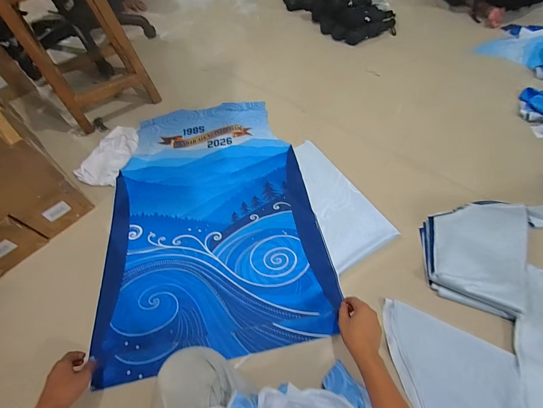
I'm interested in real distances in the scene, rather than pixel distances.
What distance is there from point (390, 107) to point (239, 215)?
844 millimetres

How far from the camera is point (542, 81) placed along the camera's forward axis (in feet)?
3.65

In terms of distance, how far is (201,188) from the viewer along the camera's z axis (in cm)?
89.9

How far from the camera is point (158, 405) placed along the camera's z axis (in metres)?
0.48

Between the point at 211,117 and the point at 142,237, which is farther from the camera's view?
the point at 211,117

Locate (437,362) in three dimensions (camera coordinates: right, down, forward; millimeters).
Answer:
(356, 339, 589)

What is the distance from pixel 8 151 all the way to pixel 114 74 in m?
0.89

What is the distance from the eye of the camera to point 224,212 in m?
0.84

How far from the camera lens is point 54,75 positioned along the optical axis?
0.94m

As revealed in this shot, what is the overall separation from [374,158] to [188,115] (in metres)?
0.75

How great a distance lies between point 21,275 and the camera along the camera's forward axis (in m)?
0.78

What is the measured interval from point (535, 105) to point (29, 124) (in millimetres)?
1954

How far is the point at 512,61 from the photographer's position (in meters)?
1.23

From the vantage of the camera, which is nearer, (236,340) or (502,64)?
(236,340)

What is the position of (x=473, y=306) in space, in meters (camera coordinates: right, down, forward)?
(0.472, 0.239, 0.640)

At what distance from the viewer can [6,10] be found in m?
0.78

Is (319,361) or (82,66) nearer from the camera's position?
(319,361)

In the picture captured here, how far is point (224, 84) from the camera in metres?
1.26

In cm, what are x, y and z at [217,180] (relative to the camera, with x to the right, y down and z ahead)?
(-18.1, -7.9, 91.6)

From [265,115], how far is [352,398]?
0.93 meters

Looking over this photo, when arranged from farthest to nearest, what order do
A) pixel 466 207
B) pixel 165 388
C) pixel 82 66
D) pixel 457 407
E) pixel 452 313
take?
pixel 82 66
pixel 466 207
pixel 452 313
pixel 457 407
pixel 165 388

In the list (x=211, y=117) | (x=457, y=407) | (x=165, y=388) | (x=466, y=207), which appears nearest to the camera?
(x=165, y=388)

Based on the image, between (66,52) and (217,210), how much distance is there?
55.79 inches
